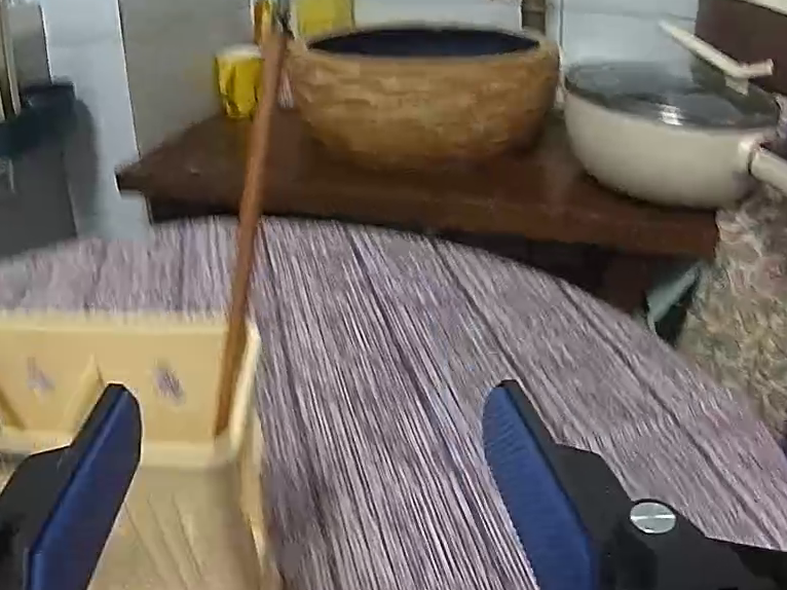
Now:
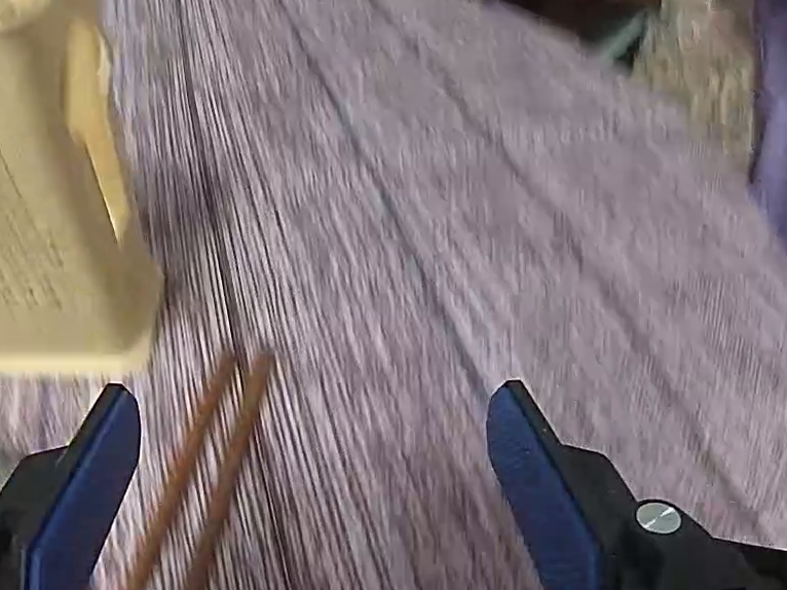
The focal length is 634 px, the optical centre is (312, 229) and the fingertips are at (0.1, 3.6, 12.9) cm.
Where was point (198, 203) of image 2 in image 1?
[307, 503]
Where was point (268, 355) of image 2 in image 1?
out of view
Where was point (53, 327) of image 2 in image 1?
out of view
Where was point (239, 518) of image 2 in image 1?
out of view
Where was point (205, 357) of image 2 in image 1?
out of view
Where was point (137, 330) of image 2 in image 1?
out of view
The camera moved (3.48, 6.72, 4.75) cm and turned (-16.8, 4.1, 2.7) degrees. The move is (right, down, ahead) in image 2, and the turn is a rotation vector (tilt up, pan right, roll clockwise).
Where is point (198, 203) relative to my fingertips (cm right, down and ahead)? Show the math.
Same point in image 1: (307, 503)
Lens distortion: too large to triangulate
Depth by eye ≈ 31.9 cm
Right of the camera = (x - centre x) * depth / focal length = (198 - 312) * 31.9 / 634 = -5.7 cm
Down from the camera = (y - centre y) * depth / focal length = (203 - 229) * 31.9 / 634 = -1.3 cm
Offset = (right, down, depth) - fingertips = (-5.7, -1.3, 31.9) - (0.1, 3.6, 12.9) = (-5.8, -4.9, 19.0) cm
Would the fingertips close on that exact spot? no
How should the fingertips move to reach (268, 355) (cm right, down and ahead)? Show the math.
Same point in image 1: out of view, so can't triangulate
Depth by eye ≈ 24.8 cm
Right of the camera = (x - centre x) * depth / focal length = (268 - 312) * 24.8 / 634 = -1.7 cm
Down from the camera = (y - centre y) * depth / focal length = (355 - 229) * 24.8 / 634 = 4.9 cm
Offset = (right, down, depth) - fingertips = (-1.7, 4.9, 24.8) - (0.1, 3.6, 12.9) = (-1.8, 1.3, 11.9) cm
Would the fingertips close on that exact spot? no
